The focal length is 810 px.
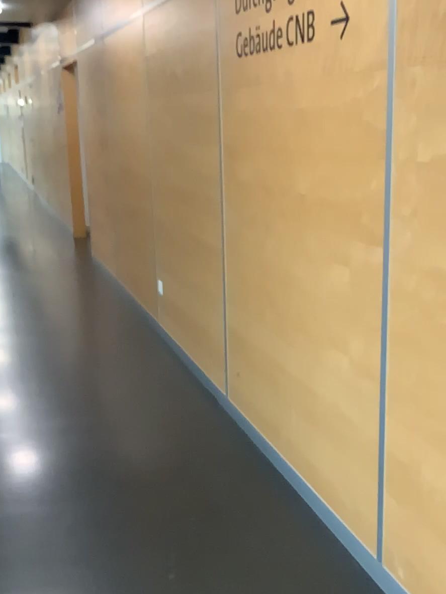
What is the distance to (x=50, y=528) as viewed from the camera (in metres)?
2.92

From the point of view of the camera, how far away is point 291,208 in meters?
2.97

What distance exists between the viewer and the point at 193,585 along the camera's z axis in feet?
8.31

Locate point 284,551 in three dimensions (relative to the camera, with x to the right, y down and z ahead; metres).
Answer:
(0.21, 0.86, 2.71)

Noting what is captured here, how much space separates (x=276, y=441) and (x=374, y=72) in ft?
5.55

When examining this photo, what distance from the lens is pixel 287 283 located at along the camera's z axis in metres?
3.07

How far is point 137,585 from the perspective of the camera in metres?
2.55

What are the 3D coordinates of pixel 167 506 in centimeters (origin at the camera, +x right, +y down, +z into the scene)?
(-21, 80, 307)

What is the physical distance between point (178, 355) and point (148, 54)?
1.86 m

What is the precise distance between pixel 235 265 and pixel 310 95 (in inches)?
45.1

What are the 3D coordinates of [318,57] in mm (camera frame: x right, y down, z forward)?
(311, -781, 2633)

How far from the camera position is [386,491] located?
95.2 inches

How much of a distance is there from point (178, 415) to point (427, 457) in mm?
2036

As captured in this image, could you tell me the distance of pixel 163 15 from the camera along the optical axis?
15.1ft

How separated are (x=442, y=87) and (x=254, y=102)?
1407mm

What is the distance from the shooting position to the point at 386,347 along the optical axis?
2337mm

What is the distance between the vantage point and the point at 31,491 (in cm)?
323
